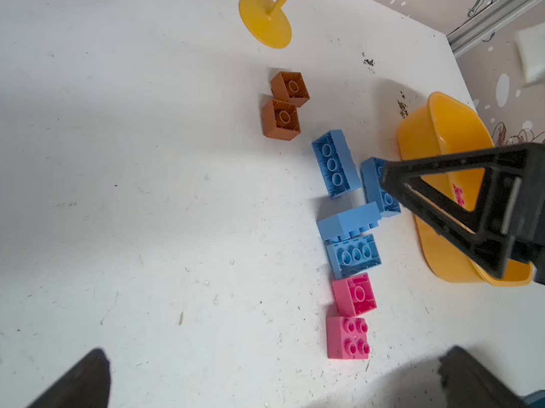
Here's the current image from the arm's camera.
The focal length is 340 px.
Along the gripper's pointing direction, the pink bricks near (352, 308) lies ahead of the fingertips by 0.158 metres.
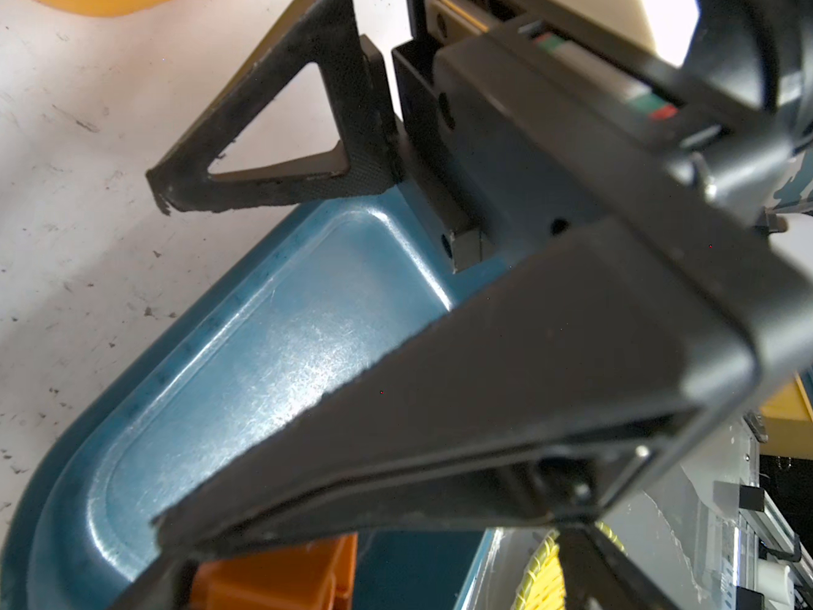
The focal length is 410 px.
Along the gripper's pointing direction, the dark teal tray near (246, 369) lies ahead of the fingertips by 0.106 metres.
